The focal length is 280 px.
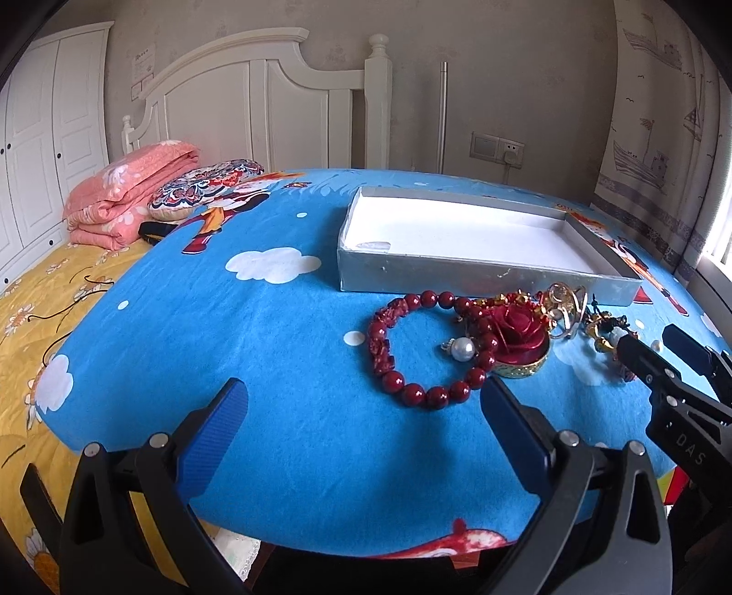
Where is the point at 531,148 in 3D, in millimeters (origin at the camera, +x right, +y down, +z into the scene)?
(527, -484, 683)

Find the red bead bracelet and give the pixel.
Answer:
(412,389)

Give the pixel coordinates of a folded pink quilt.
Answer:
(124, 202)

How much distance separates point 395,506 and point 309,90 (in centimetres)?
102.1

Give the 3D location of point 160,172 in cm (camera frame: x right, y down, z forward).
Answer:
(-78.3, -49.5, 78.5)

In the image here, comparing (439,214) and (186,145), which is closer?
(439,214)

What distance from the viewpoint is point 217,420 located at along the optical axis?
8.1cm

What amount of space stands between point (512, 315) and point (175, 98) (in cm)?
148.7

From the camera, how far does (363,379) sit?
143 mm

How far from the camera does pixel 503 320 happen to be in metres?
0.15

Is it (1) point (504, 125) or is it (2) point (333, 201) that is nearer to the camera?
(2) point (333, 201)

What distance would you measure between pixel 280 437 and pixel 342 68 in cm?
101.3

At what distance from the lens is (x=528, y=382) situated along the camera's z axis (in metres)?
0.14

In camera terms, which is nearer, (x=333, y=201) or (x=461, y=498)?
(x=461, y=498)

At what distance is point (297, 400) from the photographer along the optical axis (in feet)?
0.43

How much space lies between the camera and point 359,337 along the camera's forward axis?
16.7 cm

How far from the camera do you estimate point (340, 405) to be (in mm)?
130

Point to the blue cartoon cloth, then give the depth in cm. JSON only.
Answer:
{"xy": [275, 321], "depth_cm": 17.8}

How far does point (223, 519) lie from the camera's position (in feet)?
0.26

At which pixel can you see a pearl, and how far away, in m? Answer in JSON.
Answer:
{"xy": [462, 350], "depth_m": 0.147}

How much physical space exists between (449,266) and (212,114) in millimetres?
1197
